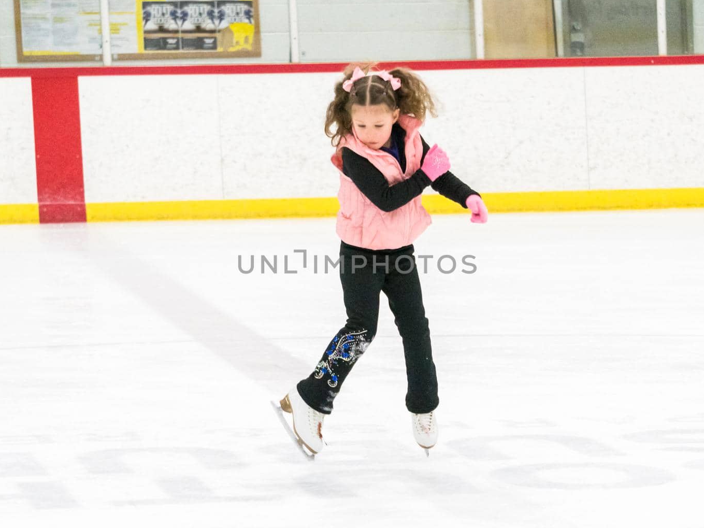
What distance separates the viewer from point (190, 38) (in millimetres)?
20703

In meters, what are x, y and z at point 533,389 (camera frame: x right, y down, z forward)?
(0.52, 0.36, 6.63)

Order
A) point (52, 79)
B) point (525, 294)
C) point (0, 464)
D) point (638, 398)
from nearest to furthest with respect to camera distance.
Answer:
point (0, 464) < point (638, 398) < point (525, 294) < point (52, 79)

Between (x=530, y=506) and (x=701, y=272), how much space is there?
776cm

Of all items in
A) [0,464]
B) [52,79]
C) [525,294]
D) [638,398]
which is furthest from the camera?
[52,79]

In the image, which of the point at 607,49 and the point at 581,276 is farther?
the point at 607,49

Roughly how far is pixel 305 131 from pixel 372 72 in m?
15.4

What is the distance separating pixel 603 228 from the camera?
56.6ft

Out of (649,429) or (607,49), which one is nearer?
(649,429)

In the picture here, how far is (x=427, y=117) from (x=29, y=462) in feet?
51.6

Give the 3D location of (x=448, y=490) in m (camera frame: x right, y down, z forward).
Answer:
(0.20, 0.46, 4.70)

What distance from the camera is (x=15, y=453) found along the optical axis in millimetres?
5404

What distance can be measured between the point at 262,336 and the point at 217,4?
12.0m

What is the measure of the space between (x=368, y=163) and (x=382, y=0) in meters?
15.8

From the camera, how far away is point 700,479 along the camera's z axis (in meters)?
4.71

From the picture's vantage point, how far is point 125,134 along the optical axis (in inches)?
802

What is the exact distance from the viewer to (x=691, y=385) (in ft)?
21.8

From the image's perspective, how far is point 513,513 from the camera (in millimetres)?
4320

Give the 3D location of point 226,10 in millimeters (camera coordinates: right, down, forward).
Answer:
(-1106, -2236, 20484)

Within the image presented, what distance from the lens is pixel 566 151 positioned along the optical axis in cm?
2082

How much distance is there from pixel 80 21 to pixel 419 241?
5679mm

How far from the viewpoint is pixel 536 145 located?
20794 millimetres

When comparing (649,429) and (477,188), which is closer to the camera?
(649,429)
